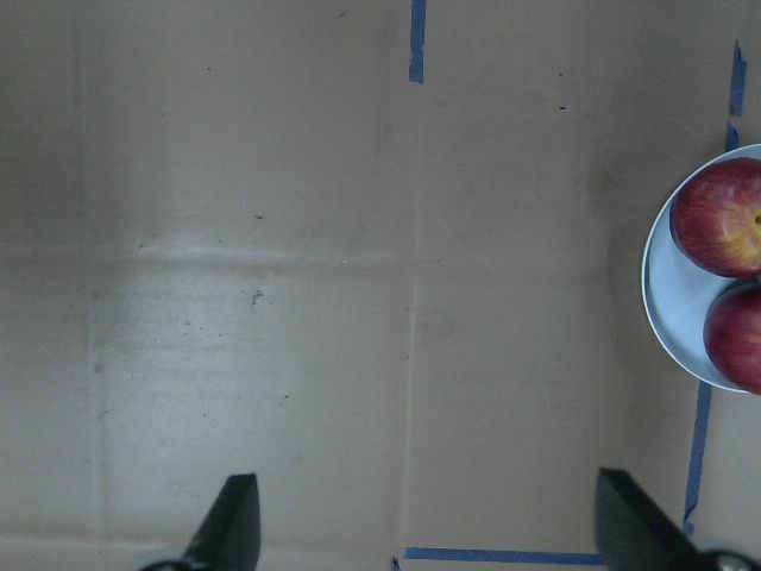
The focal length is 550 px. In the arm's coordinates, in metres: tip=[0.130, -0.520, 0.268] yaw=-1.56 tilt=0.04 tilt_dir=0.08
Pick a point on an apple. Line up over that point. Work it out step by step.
Apple: pixel (715, 213)
Going straight down, the gripper lands at: (402, 340)
Error right in the picture ≈ 0.199 m
Error up in the picture ≈ 0.087 m
Picture right, in the arm's axes = (cos(yaw), sin(yaw)) = (cos(-1.56), sin(-1.56)) = (0.011, -1.000)
Picture up, in the arm's axes = (-sin(yaw), cos(yaw)) = (1.000, 0.011)
Move = error right × picture right + error up × picture up = 0.199 × (0.011, -1.000) + 0.087 × (1.000, 0.011) = (0.089, -0.198) m
New position = tip + move = (0.130, -0.520) + (0.089, -0.198) = (0.219, -0.718) m
Length of the move = √(0.089² + (-0.198)²) = 0.217 m
Lined up to begin with (within 0.02 m)? 0.217 ≥ 0.02, so no
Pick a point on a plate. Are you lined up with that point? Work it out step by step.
Plate: pixel (680, 292)
Going straight down, the gripper lands at: (402, 340)
Error right in the picture ≈ 0.210 m
Error up in the picture ≈ 0.032 m
Picture right, in the arm's axes = (cos(yaw), sin(yaw)) = (cos(-1.56), sin(-1.56)) = (0.011, -1.000)
Picture up, in the arm's axes = (-sin(yaw), cos(yaw)) = (1.000, 0.011)
Move = error right × picture right + error up × picture up = 0.210 × (0.011, -1.000) + 0.032 × (1.000, 0.011) = (0.034, -0.210) m
New position = tip + move = (0.130, -0.520) + (0.034, -0.210) = (0.164, -0.730) m
Length of the move = √(0.034² + (-0.210)²) = 0.213 m
Lined up (within 0.02 m)? 0.213 ≥ 0.02, so no
